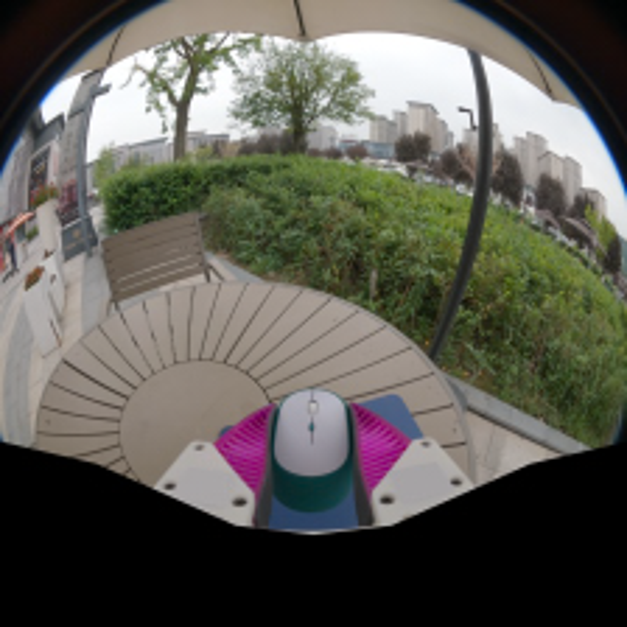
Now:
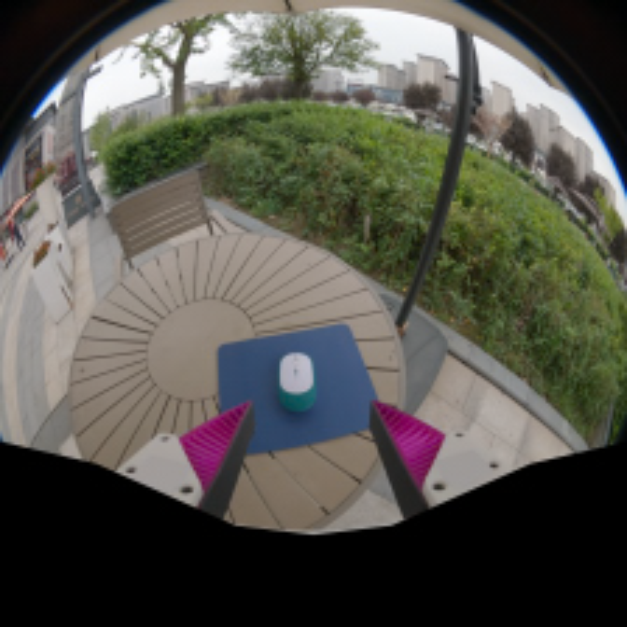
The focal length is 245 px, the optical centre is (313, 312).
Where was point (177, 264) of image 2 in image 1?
[167, 312]
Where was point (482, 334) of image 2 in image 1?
[497, 383]
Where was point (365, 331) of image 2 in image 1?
[419, 401]
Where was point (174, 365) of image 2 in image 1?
[159, 447]
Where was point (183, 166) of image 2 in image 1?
[181, 216]
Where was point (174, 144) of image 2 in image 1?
[174, 190]
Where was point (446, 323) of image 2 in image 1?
[461, 378]
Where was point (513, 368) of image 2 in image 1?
[530, 410]
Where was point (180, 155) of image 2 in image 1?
[179, 203]
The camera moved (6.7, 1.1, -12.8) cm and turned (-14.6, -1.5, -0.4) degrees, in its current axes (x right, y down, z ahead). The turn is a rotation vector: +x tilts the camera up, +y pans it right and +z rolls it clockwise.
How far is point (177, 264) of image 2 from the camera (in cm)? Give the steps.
Match in image 1: (167, 312)
Lens distortion: too large to triangulate
Depth by eye ≈ 59.9 cm
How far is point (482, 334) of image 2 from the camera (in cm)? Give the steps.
Match in image 1: (497, 383)
Lens distortion: too large to triangulate
Depth by eye ≈ 129.1 cm
